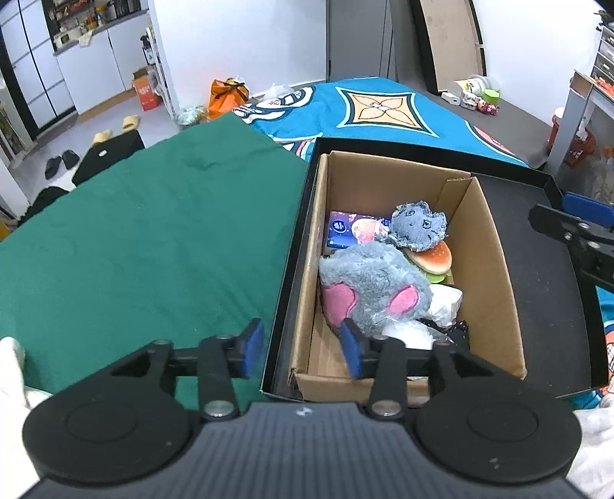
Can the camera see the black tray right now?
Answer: Yep
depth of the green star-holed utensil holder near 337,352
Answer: Not in view
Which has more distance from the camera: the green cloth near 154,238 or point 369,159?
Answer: The green cloth near 154,238
